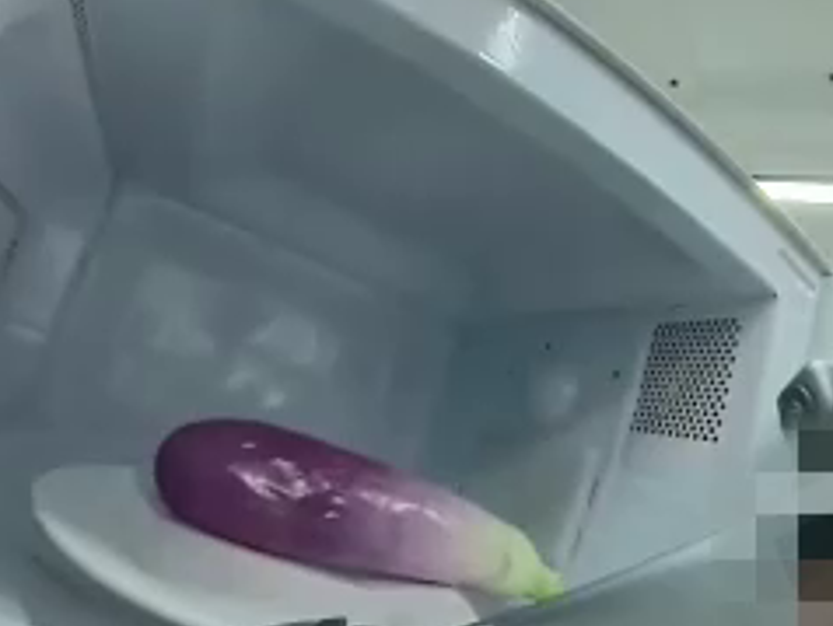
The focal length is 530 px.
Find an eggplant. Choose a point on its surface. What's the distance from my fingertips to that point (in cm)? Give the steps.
Where the fingertips would meet: at (404, 594), depth ≈ 11.0 cm
Eggplant: at (271, 491), depth ≈ 18.2 cm
Forward = object depth - fingertip depth = 18.2 - 11.0 = 7.2 cm
Right of the fingertips ≈ -4.2 cm
Down from the fingertips ≈ -0.4 cm
Total distance = √(forward² + right² + down²) = √(7.2² + (-4.2)² + (-0.4)²) = 8.3 cm
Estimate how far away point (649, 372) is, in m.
0.23
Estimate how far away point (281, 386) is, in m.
0.38
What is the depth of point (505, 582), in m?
0.19
